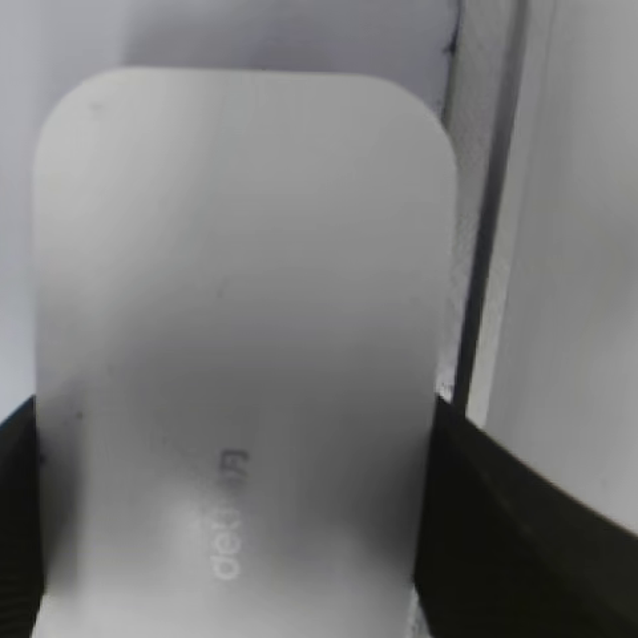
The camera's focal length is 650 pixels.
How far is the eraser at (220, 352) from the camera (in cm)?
9.9
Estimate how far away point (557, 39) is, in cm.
13.3
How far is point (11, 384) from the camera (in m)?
0.153
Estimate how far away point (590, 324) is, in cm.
14.4
